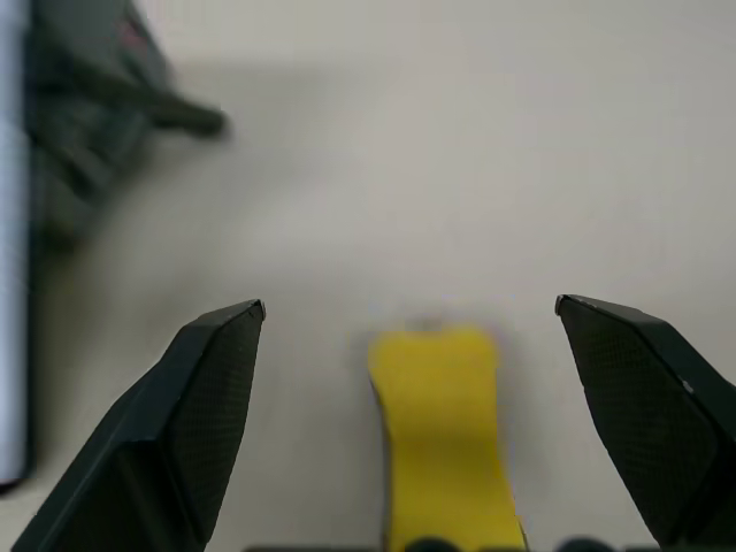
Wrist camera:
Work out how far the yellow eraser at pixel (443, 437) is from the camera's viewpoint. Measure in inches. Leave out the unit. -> 5
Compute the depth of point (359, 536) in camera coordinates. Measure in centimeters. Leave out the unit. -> 12
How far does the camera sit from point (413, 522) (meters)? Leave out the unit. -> 0.11
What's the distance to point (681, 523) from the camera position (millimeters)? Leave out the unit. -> 65
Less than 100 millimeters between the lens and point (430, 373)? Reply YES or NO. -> NO
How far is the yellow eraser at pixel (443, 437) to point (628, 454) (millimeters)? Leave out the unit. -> 53
